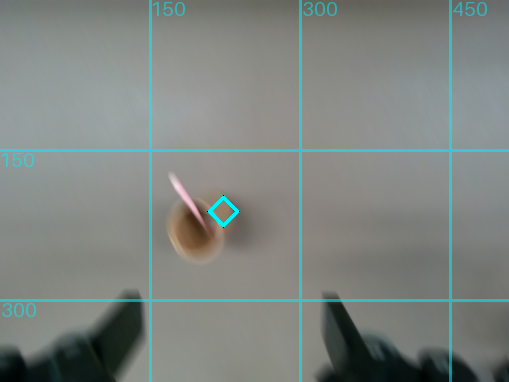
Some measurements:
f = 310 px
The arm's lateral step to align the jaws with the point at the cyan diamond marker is 40 millimeters to the left.
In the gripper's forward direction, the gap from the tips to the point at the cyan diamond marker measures 350 millimeters.
